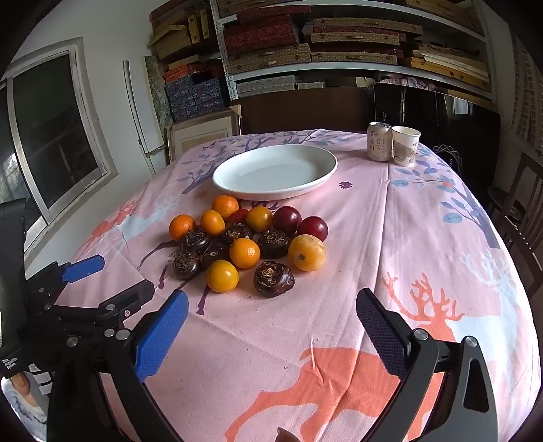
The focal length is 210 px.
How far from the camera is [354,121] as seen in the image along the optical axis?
3.499 ft

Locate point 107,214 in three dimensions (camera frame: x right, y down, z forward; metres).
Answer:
(-1.099, -0.119, 1.068)

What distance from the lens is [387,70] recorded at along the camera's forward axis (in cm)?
82.4

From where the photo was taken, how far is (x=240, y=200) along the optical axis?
1.258 feet

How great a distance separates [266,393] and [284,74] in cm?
149.0

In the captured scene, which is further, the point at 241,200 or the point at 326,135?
the point at 326,135

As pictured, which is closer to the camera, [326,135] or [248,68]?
[326,135]

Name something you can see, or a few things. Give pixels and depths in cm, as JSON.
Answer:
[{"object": "white plate", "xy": [274, 171], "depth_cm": 44.9}, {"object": "bench", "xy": [424, 238], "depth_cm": 23.5}]

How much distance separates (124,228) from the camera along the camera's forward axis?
0.376 m

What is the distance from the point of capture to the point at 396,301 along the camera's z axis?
0.591 feet

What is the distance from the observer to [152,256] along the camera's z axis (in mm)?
304

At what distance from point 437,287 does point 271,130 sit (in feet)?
4.311

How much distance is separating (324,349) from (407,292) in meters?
0.109

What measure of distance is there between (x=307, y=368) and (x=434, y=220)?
277 mm

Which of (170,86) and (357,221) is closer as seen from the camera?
(357,221)

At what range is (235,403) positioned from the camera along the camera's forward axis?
0.420ft

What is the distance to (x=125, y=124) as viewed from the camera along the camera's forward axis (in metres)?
1.062

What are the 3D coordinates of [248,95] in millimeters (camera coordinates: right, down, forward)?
(-168, -926, 1198)
